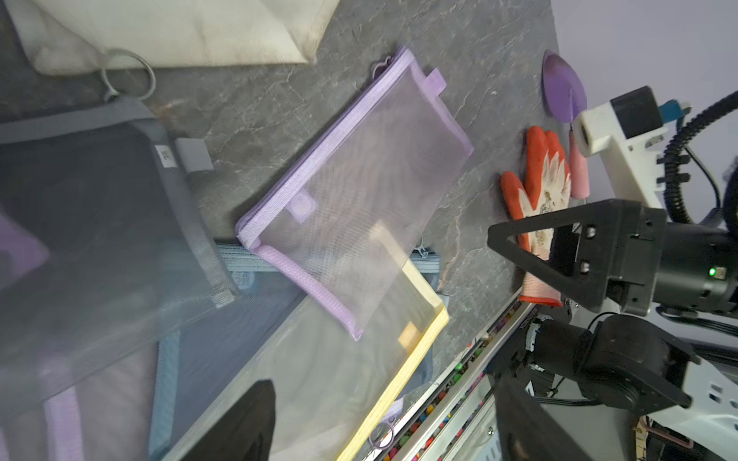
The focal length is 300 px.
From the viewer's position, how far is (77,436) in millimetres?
165

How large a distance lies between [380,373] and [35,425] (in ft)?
0.706

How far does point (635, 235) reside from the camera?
0.160 m

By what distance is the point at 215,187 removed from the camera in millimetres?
198

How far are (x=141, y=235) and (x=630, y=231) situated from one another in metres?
0.276

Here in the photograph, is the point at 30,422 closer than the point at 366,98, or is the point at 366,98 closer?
the point at 30,422

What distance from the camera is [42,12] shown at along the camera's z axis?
0.487 feet

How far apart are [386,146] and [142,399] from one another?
239mm

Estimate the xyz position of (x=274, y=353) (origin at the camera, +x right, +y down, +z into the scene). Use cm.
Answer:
(-6.8, 8.4, 22.0)

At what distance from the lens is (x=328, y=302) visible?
23.4cm

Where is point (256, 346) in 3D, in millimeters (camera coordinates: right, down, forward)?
(-79, 77, 213)

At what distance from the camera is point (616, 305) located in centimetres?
18.5

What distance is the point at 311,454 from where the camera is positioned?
0.785 ft

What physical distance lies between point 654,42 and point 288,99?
0.518 metres

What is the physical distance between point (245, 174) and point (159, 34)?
0.085 metres

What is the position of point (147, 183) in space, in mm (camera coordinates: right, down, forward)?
(-128, -26, 178)

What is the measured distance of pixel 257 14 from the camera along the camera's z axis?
0.188 m

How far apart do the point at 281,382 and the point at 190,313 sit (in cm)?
8.1

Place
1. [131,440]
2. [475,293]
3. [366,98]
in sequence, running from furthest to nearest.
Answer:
[475,293], [366,98], [131,440]

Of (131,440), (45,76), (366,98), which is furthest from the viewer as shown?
(366,98)

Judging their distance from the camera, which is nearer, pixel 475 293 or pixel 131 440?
pixel 131 440

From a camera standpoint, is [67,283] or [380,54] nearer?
[67,283]

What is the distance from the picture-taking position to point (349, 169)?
0.248m
